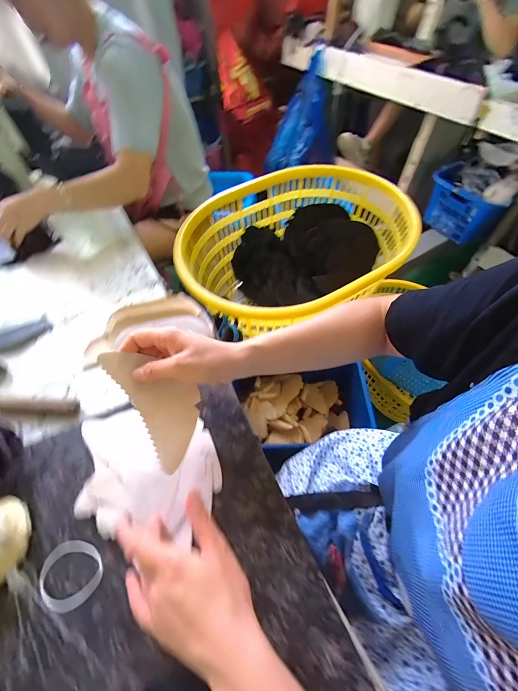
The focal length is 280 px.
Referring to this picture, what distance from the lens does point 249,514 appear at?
13.38 inches

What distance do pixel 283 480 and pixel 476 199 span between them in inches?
51.27

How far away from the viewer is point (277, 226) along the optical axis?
3.071ft

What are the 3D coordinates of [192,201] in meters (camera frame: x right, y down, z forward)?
(-0.218, -0.471, 0.913)

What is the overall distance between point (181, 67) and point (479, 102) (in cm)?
128.2

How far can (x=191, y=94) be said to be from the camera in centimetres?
149.5

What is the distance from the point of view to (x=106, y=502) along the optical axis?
0.340 m

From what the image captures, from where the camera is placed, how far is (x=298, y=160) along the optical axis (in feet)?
5.607

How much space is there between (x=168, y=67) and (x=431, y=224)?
1.285m

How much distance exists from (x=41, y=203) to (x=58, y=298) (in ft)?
0.693

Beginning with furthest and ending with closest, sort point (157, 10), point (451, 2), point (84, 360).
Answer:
point (157, 10)
point (451, 2)
point (84, 360)

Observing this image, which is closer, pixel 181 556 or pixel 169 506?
pixel 181 556

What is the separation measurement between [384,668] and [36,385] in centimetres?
62.9

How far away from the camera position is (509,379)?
0.669ft

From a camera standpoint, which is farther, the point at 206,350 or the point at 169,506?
the point at 169,506

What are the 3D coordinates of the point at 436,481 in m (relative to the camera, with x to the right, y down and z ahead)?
(0.151, 0.116, 0.239)

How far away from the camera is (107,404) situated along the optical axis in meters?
0.448

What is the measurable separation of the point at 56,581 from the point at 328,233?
3.095ft

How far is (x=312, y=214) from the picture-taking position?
2.958 feet

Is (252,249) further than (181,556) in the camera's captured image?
Yes

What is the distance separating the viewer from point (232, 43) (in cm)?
124.5

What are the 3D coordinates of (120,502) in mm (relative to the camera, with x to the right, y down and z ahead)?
(-169, 191, 340)

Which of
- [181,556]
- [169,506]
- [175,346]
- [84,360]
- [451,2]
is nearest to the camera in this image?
[181,556]
